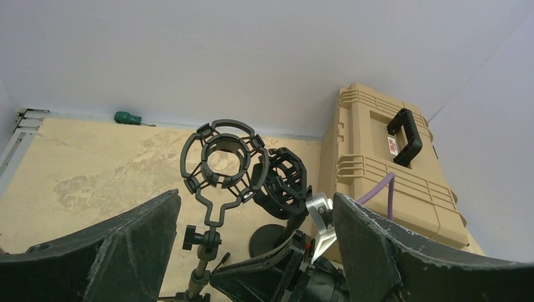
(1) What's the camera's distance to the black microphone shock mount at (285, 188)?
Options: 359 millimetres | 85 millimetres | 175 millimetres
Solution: 359 millimetres
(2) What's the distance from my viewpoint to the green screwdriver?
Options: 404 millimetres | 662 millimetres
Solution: 662 millimetres
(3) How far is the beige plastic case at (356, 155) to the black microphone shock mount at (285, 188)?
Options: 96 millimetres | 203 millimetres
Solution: 203 millimetres
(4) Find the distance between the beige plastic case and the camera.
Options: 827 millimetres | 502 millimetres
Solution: 502 millimetres
